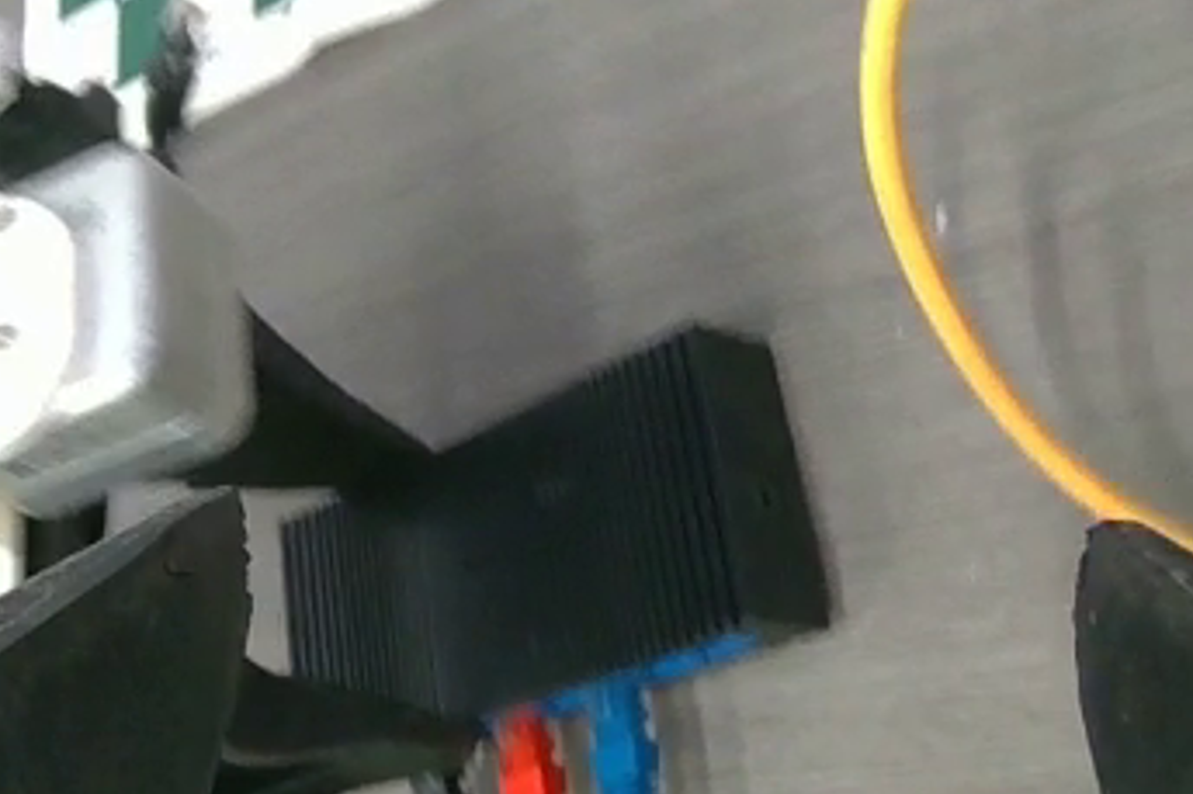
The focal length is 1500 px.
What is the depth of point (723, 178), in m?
0.35
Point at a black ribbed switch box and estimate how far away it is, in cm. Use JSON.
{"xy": [587, 553], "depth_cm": 32.1}
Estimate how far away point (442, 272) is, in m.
0.40
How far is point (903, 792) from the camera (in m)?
0.30
